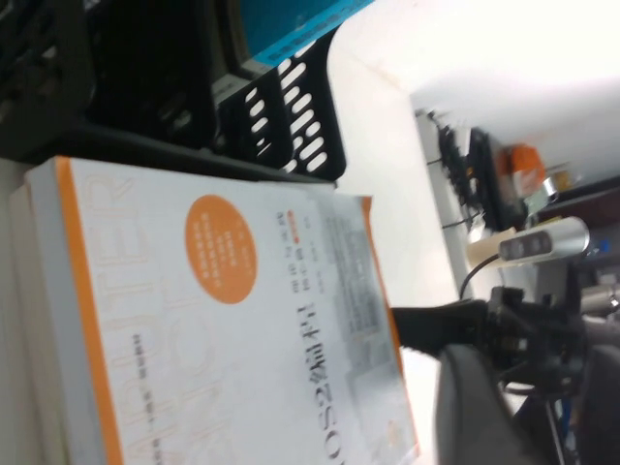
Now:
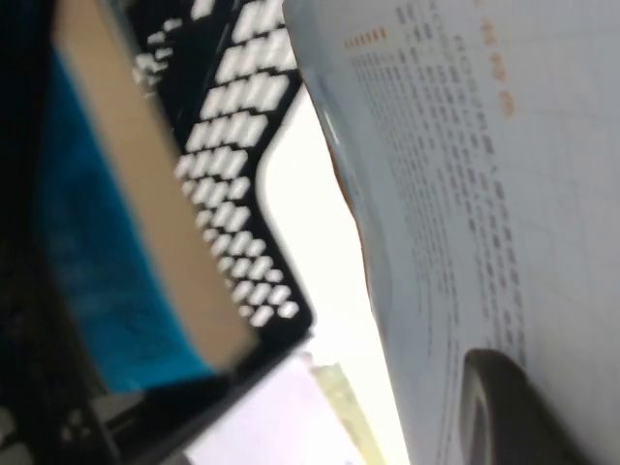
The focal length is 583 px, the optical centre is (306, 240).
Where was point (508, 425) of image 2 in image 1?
on the gripper
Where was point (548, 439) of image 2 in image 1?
on the gripper
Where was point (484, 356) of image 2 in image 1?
on the gripper
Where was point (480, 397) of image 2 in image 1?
on the gripper
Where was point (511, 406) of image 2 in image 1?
on the gripper
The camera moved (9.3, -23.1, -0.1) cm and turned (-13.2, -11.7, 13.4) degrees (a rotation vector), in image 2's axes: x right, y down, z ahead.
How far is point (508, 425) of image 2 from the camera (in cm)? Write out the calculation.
In image 1: it moves with the camera, so can't triangulate
Estimated depth ≈ 8.2 cm
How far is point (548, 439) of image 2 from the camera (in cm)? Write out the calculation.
In image 1: it moves with the camera, so can't triangulate
Estimated depth ≈ 7.8 cm
